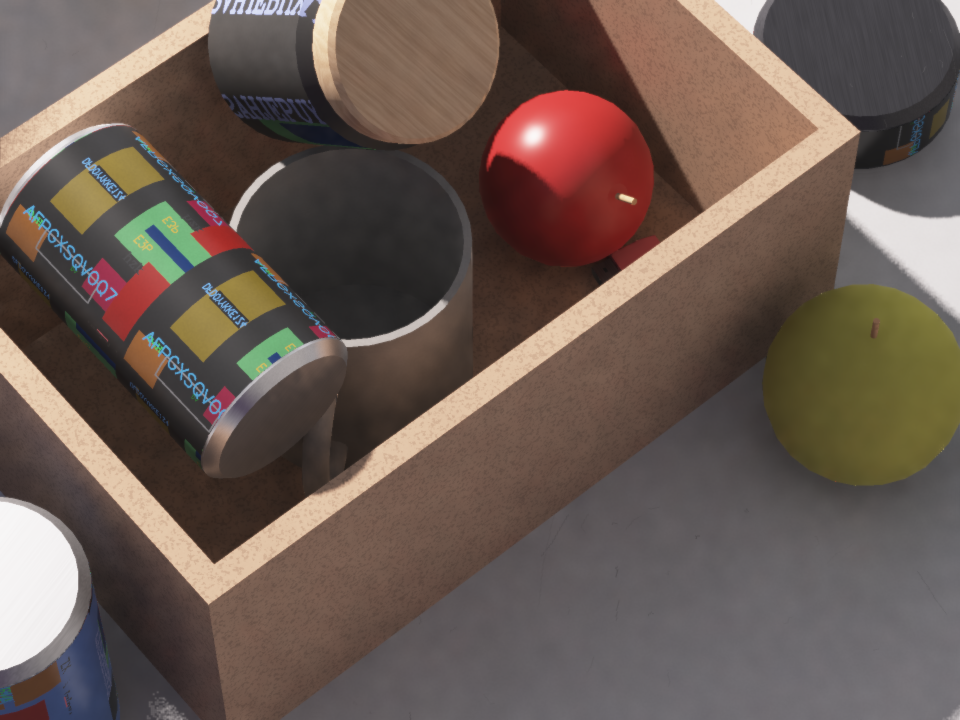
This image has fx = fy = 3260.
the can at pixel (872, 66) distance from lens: 1.31 m
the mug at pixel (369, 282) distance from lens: 1.29 m
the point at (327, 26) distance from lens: 1.13 m
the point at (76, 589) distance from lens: 1.10 m
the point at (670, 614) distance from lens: 1.22 m
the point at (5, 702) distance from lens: 1.10 m
